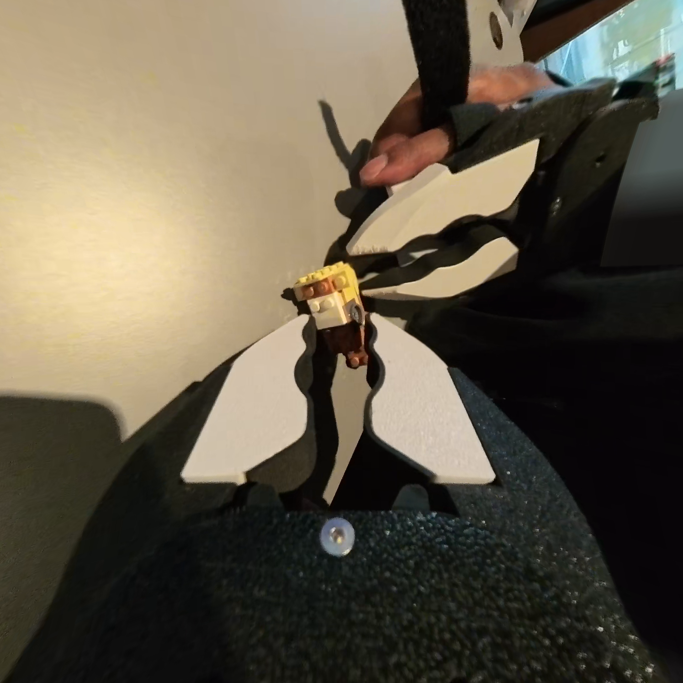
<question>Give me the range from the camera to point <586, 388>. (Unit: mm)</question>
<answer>approximately 237mm</answer>
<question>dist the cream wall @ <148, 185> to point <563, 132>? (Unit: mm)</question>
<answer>approximately 173mm</answer>
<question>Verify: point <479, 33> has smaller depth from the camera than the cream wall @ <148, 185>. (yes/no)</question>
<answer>no</answer>
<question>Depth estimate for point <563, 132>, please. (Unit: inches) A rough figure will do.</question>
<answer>approximately 5in</answer>
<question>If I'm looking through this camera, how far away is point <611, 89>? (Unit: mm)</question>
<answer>approximately 118mm</answer>
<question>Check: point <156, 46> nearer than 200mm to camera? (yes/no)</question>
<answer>yes</answer>
